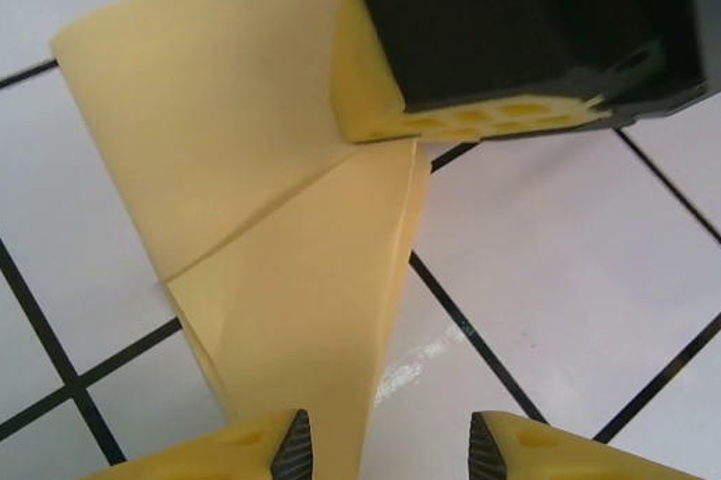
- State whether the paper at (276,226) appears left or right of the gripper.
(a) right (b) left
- (b)
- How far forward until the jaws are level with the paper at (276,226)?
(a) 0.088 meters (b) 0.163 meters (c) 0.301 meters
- (a)
